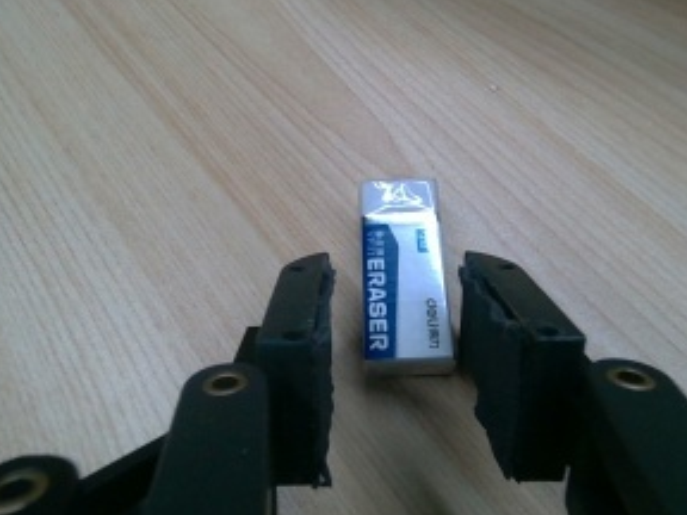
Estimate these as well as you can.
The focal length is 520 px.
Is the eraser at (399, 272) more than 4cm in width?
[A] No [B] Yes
A
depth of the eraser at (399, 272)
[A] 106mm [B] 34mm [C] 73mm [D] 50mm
A
